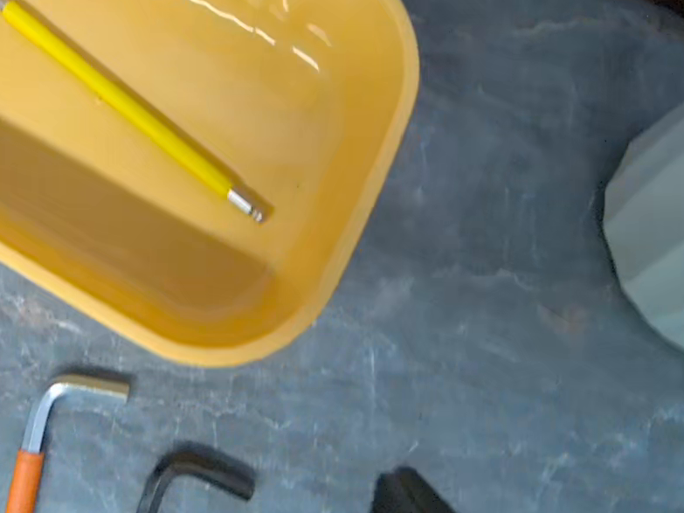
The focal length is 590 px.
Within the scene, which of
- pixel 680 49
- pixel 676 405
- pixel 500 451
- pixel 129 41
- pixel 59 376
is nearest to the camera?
pixel 59 376

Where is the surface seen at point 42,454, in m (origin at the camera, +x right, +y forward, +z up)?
(-0.125, 0.234, -0.080)

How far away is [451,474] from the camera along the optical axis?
11.49 inches

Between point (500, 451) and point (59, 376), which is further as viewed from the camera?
point (500, 451)

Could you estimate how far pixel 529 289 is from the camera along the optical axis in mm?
313

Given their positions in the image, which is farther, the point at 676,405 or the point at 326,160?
the point at 676,405

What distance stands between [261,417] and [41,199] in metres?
0.135

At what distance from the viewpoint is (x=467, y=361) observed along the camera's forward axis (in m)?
0.300

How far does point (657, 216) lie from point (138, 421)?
22.4cm

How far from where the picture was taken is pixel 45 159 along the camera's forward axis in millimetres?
250

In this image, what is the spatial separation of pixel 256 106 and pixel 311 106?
26mm

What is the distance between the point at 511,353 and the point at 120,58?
0.723ft

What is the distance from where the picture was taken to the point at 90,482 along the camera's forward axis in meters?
0.246

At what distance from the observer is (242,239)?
0.894ft

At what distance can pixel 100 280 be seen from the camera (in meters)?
0.250

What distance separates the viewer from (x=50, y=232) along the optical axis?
0.247m

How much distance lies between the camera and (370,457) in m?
0.282

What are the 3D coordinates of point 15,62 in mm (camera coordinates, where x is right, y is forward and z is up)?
(-156, 249, 88)

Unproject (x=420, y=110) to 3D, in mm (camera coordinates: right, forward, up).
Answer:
(35, 311, 68)

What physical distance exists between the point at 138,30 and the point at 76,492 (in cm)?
20.2

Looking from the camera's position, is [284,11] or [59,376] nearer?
[59,376]

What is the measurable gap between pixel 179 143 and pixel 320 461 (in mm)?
143

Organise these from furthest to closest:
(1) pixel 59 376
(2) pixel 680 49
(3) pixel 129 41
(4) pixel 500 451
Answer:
(2) pixel 680 49 → (4) pixel 500 451 → (3) pixel 129 41 → (1) pixel 59 376
